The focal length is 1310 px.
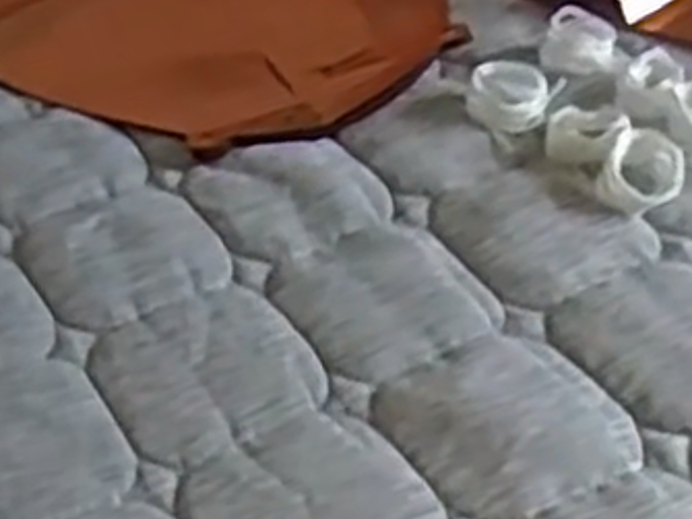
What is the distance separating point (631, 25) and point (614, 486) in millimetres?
234

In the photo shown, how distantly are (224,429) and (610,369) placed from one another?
0.12 metres

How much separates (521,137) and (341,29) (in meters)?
0.12

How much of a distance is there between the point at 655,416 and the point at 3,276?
0.22 metres

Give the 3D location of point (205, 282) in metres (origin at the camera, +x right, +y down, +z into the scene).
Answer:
(-0.048, 0.008, 0.446)

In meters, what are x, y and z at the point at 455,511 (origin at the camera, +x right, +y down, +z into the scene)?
(0.030, 0.071, 0.377)

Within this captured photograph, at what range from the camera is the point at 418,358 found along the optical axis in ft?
1.37

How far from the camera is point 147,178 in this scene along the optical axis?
1.595 ft

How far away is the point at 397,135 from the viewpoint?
1.635 ft

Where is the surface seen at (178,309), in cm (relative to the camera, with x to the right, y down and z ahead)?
(-5.6, 1.6, 43.5)

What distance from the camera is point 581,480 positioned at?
380 millimetres

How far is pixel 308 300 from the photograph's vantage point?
0.44 metres

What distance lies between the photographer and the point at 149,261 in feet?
1.48

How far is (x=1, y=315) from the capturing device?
43.4cm

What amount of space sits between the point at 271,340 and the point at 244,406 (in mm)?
27

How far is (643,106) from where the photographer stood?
0.50 meters

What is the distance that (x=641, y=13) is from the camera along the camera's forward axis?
54.7 centimetres
